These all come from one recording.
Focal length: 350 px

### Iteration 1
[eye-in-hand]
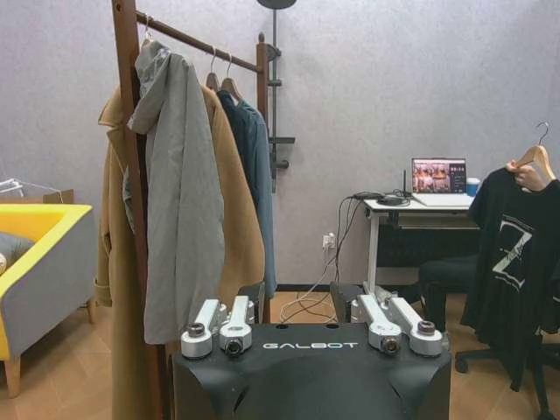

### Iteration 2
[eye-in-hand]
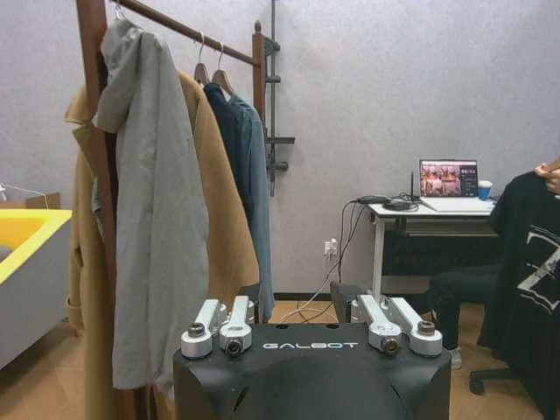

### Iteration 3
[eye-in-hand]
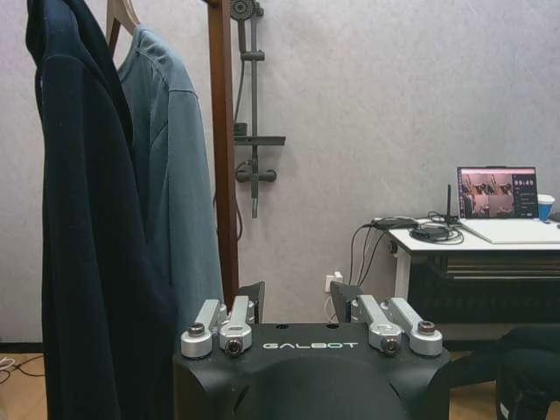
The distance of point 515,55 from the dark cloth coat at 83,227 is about one hundred ninety-one centimetres.
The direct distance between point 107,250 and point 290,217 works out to one hundred forty centimetres.
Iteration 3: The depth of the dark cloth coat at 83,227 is twenty-seven centimetres.
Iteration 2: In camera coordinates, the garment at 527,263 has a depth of one hundred four centimetres.
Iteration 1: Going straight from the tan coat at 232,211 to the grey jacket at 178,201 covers thirteen centimetres.
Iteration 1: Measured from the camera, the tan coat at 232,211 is eighty centimetres away.
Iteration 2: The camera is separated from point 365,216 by two hundred twenty-seven centimetres.
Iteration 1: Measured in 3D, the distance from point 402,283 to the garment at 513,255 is one hundred thirty-eight centimetres.
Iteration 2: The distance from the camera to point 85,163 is eighty-two centimetres.
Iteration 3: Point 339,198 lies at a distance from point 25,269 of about one hundred sixty-three centimetres.
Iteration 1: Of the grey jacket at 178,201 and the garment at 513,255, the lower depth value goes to the grey jacket.
